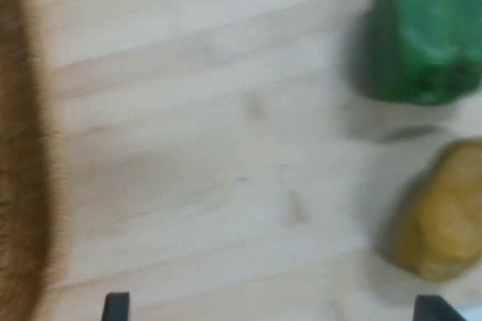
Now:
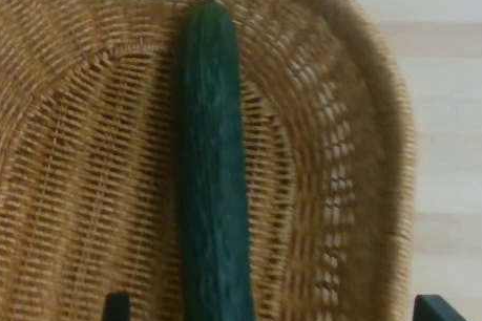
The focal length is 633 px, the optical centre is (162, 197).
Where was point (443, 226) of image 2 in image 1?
[124, 60]
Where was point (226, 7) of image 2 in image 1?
out of view
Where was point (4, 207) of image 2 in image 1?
out of view
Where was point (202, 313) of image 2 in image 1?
out of view
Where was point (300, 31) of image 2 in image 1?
out of view
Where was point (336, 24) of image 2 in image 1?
out of view
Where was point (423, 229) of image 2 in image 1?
[109, 67]
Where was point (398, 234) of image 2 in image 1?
[37, 54]
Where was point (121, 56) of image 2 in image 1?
out of view
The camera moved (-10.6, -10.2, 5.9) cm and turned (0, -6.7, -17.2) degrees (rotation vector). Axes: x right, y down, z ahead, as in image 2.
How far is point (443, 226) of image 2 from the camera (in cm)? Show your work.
Same point in image 1: (124, 60)
Lens distortion: small
Corrected for the turn = (124, 60) rotated by (0, 6.7, 17.2) degrees = (239, 65)
Parallax in x = 239 - 443 = -204 px
Pixels from centre = 239 - 162 = 77 px
Depth = (focal length * move right - pixels from centre * move ahead) / parallax = (633 * (-10.6) - 77 * 5.9) / (-204) = (-6709.8 - 454.3) / (-204) = -7164.1 / (-204) = 35.1 cm
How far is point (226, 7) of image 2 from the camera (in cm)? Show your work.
Same point in image 1: out of view, so can't triangulate
Depth by eye ≈ 36.6 cm
